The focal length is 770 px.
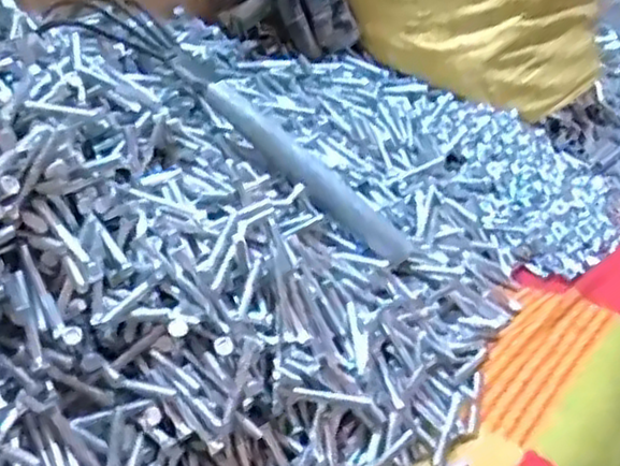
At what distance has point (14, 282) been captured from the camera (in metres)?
0.410

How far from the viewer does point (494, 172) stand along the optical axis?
72.8cm

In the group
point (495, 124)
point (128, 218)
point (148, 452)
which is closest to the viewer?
point (148, 452)

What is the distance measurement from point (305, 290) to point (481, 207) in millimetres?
272

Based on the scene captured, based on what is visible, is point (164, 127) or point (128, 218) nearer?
point (128, 218)

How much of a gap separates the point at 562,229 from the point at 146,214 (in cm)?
41.1

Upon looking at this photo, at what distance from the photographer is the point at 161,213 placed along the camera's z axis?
46.6 centimetres

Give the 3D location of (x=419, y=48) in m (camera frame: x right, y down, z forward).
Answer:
(0.109, -0.183, 0.782)

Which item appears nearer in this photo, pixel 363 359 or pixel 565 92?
pixel 363 359

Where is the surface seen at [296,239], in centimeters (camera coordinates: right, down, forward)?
(-0.9, 0.5, 51.5)

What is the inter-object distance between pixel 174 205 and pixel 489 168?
35.7 centimetres

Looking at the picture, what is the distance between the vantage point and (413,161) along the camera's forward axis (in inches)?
27.90

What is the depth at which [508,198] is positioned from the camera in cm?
72.3

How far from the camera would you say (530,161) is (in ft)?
2.465

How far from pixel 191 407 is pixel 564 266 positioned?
0.398m

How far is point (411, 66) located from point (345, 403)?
0.446 m

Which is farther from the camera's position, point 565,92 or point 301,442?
point 565,92

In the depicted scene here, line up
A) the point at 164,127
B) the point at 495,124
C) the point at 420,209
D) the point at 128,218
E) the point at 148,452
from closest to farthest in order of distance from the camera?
the point at 148,452 → the point at 128,218 → the point at 164,127 → the point at 420,209 → the point at 495,124

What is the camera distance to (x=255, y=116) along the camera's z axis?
556mm

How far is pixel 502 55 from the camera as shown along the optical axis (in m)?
0.795

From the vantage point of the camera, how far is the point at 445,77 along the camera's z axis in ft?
2.581

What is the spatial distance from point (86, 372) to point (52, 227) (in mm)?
81

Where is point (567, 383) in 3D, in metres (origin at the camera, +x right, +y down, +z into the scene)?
(0.186, 0.109, 0.564)
